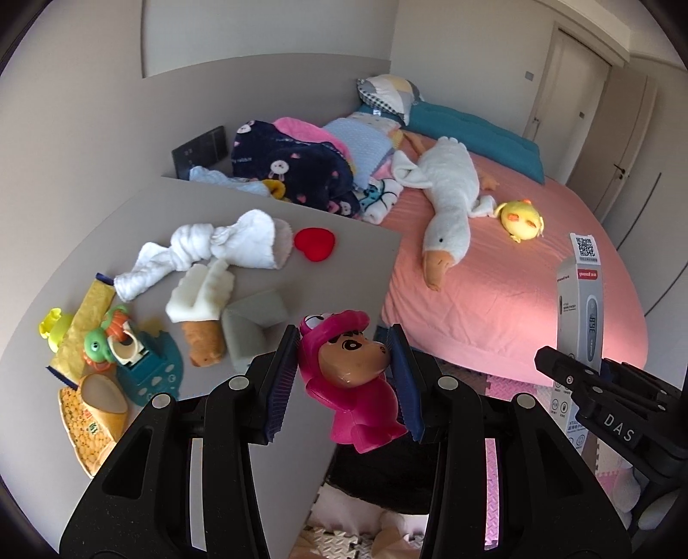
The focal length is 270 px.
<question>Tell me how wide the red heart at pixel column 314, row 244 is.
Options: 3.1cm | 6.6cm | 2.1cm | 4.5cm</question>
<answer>4.5cm</answer>
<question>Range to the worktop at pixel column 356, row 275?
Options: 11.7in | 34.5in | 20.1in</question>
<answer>11.7in</answer>
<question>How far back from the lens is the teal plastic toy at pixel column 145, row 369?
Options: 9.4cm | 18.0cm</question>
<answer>18.0cm</answer>
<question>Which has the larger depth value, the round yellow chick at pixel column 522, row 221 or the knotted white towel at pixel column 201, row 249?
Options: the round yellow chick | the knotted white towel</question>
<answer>the round yellow chick</answer>
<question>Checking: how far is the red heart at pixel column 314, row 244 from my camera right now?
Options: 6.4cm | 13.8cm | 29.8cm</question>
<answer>29.8cm</answer>
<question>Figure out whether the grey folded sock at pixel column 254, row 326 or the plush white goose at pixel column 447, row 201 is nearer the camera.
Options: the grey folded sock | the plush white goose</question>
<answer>the grey folded sock</answer>
